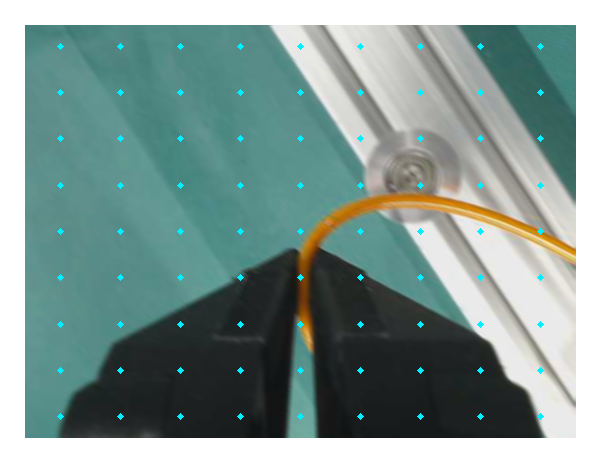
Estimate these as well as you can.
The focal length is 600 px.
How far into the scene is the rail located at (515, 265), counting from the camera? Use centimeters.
The depth is 23 centimeters.

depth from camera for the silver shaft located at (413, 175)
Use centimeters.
Looks like 19 centimeters.

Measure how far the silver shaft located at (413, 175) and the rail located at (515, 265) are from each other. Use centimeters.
About 7 centimeters.

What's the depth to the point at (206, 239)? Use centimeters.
That's 28 centimeters.

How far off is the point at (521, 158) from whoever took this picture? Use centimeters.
22 centimeters, roughly.

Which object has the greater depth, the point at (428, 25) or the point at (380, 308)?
Looks like the point at (428, 25).

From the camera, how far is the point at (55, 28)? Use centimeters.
The point at (55, 28) sits about 26 centimeters away.

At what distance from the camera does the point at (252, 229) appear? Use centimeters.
27 centimeters or so.

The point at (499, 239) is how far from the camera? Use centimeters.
Around 23 centimeters.

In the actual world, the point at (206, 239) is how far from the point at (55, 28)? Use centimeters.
Looks like 11 centimeters.

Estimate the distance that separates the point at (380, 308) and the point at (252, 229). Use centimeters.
Straight line: 18 centimeters.

